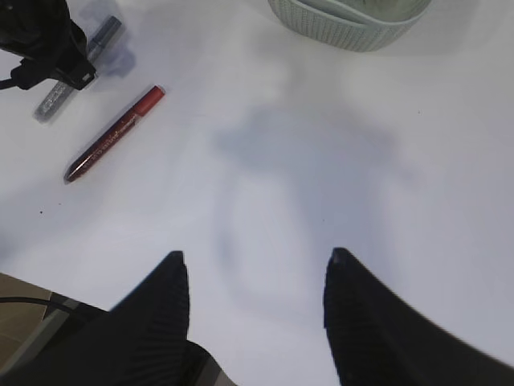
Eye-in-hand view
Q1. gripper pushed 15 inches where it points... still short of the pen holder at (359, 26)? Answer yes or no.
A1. No

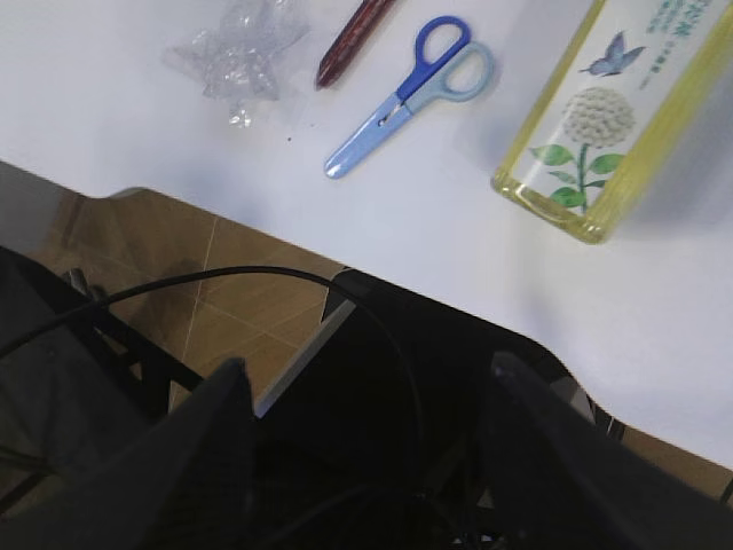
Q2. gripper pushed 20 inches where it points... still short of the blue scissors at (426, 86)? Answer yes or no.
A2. No

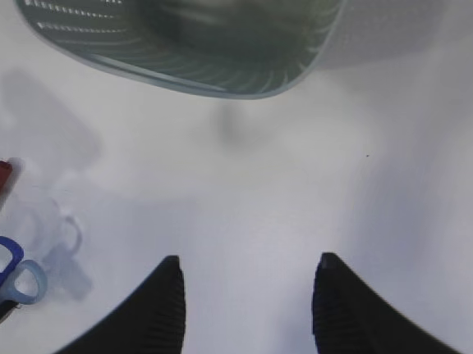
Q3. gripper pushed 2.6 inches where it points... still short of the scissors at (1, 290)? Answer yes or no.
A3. Yes

